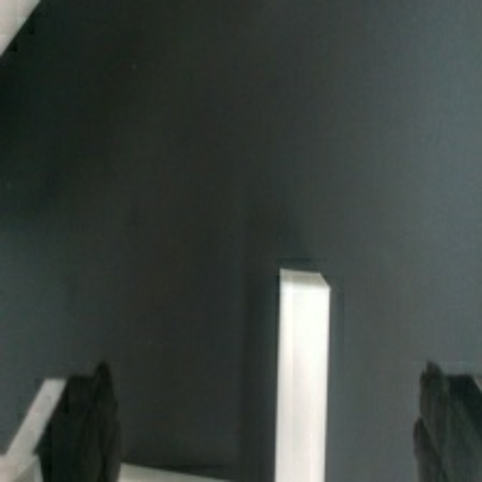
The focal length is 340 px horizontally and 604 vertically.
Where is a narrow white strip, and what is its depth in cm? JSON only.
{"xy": [306, 377], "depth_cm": 15.0}
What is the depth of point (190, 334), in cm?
18.3
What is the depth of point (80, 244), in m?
0.187
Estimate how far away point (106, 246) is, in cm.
18.6
